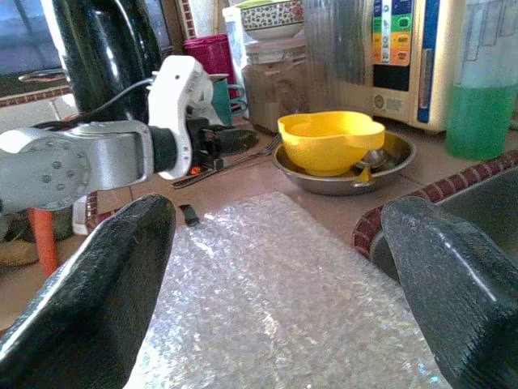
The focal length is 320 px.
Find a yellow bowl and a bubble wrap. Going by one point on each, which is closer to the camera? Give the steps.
Yellow bowl: pixel (324, 142), depth ≈ 35.4 cm
Bubble wrap: pixel (269, 304), depth ≈ 21.4 cm
Comparison: 21.4 < 35.4
Closer to the camera: bubble wrap
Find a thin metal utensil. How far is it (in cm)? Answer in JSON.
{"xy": [265, 153], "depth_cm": 49.1}
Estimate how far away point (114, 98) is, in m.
0.46
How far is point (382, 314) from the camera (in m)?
0.19
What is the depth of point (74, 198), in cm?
26.0
